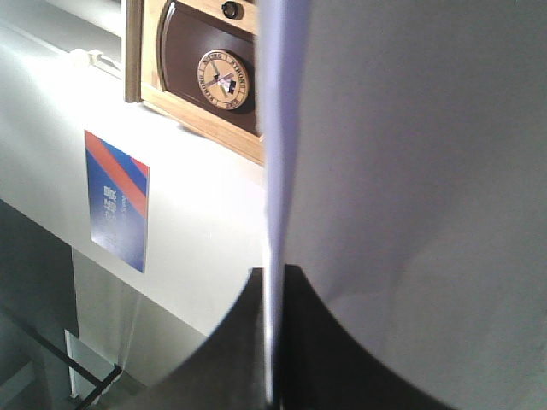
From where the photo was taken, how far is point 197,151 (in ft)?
4.16

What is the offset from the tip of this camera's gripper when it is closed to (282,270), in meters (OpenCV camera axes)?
(0.002, -0.009, -0.010)

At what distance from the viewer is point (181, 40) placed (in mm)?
1093

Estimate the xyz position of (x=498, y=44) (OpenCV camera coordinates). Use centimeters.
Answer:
(13.8, -9.1, 26.2)

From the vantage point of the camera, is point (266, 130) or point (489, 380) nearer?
point (266, 130)

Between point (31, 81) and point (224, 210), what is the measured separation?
85.9cm

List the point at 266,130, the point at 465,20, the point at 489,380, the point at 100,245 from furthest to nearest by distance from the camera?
the point at 100,245, the point at 489,380, the point at 465,20, the point at 266,130

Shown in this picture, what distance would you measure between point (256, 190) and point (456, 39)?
970 mm

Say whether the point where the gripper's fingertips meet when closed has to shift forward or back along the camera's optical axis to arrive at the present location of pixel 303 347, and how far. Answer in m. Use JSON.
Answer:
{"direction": "back", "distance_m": 0.040}

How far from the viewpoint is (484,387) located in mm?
338

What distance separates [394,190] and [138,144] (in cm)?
123.0

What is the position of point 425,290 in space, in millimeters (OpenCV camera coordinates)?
(106, 70, 298)

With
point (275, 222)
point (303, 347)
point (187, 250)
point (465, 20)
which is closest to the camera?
point (303, 347)

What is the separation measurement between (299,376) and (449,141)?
0.23 meters

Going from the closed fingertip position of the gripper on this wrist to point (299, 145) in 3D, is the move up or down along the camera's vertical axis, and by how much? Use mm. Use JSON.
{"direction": "up", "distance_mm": 61}

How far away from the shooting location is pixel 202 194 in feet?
4.41

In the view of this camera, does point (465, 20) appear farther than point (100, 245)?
No

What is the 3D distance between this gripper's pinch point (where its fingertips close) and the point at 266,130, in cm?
5.0

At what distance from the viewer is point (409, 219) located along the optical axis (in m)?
0.28

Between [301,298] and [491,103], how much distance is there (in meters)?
0.23

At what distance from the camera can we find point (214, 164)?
4.112ft

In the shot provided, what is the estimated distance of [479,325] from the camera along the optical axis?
1.073ft

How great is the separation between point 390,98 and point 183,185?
114.6 cm

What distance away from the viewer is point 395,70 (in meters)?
0.28

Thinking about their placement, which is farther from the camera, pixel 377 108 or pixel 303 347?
pixel 377 108

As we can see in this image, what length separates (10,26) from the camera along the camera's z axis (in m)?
1.53

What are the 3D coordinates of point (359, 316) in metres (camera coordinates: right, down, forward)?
(0.063, 0.093, 0.313)
